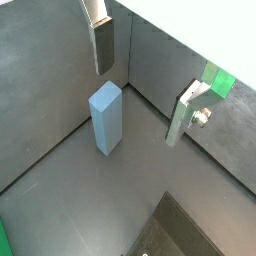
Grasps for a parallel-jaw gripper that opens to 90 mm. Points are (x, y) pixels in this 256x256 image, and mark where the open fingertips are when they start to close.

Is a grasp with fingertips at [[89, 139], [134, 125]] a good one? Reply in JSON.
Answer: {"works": false, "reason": "slips"}

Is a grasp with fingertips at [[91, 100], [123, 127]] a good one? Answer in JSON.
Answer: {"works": true}

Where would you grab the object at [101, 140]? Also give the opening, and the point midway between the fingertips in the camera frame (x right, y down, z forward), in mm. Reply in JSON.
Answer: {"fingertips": [[87, 122], [126, 105]], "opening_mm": 74, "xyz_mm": [-31, -20, 279]}

